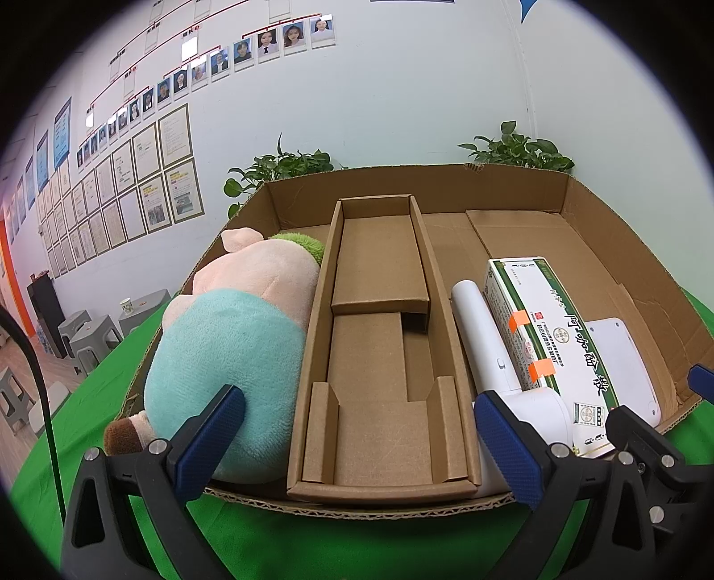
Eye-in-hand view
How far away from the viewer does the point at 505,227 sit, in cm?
roughly 33.6 cm
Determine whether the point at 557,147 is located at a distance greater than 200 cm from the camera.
nope
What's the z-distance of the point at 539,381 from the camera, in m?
roughly 0.147 m
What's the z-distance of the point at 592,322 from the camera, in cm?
roughly 19.2 cm
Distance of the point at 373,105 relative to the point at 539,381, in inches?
roughly 51.0 in
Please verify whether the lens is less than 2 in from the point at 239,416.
nope
